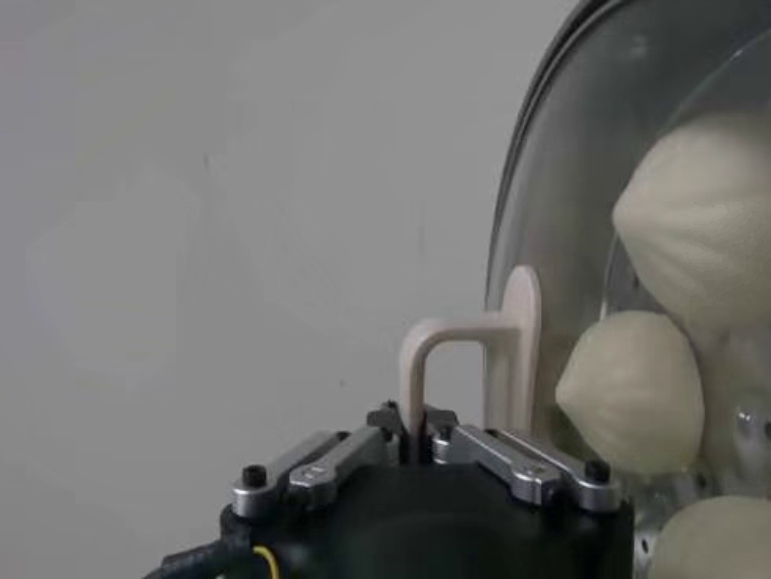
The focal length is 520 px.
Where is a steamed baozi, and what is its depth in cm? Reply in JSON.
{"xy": [729, 200], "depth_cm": 16.2}
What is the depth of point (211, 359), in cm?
52.1
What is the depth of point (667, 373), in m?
0.221
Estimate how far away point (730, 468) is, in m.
0.210
